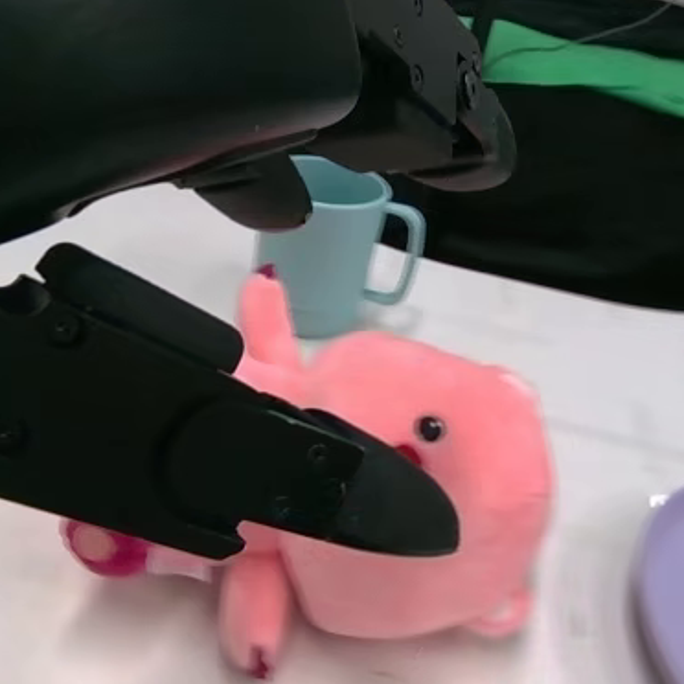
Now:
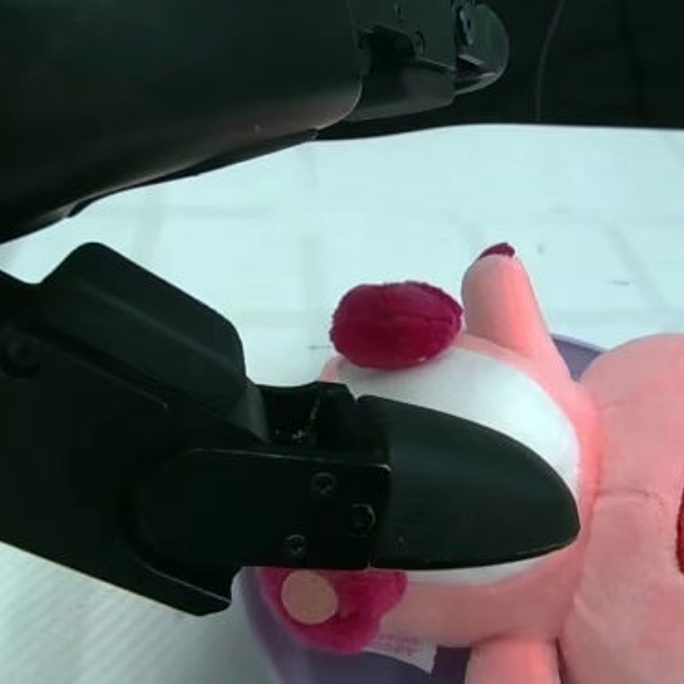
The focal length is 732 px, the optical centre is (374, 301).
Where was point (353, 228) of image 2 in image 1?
[659, 381]
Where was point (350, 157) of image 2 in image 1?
[648, 323]
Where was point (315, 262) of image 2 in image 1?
[631, 400]
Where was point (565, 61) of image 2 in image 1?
out of view
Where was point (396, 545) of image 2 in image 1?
on the gripper
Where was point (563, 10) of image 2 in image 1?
out of view
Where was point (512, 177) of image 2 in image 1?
out of view
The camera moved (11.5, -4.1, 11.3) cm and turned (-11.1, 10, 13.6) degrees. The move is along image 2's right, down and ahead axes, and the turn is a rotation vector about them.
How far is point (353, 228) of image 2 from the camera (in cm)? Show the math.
Same point in image 1: (659, 381)
Lens distortion: small
Without the rotation = (659, 381) rotated by (11.1, -10, -13.6) degrees = (516, 188)
Parallax in x = 516 - 353 = 163 px
Pixels from centre = 516 - 374 = 142 px
Depth = (focal length * move right - pixels from centre * move ahead) / parallax = (732 * 11.5 - 142 * 11.3) / 163 = (8418 - 1604.6) / 163 = 6813.4 / 163 = 41.8 cm
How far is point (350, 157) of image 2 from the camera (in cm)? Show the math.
Same point in image 1: (648, 323)
Lens distortion: small
Without the rotation = (648, 323) rotated by (11.1, -10, -13.6) degrees = (496, 134)
Parallax in x = 496 - 350 = 146 px
Pixels from centre = 496 - 374 = 122 px
Depth = (focal length * move right - pixels from centre * move ahead) / parallax = (732 * 11.5 - 122 * 11.3) / 146 = (8418 - 1378.6) / 146 = 7039.4 / 146 = 48.2 cm
